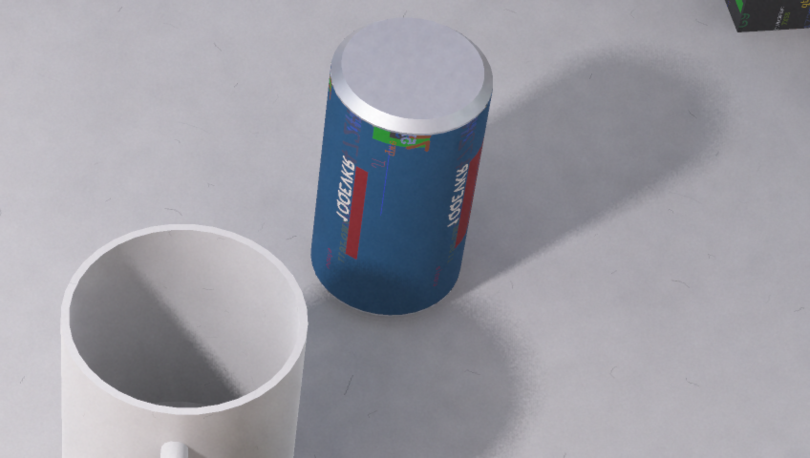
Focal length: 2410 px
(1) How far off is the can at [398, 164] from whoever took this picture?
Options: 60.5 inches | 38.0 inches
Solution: 38.0 inches
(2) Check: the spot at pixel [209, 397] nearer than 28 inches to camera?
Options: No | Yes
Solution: No
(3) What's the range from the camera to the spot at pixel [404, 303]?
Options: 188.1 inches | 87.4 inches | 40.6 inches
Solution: 40.6 inches
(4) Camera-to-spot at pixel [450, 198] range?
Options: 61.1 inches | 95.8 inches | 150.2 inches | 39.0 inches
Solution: 39.0 inches
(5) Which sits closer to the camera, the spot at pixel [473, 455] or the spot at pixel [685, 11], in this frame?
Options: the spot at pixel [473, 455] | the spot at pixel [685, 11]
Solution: the spot at pixel [473, 455]
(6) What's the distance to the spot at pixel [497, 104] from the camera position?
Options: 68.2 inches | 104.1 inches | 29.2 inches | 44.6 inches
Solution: 44.6 inches
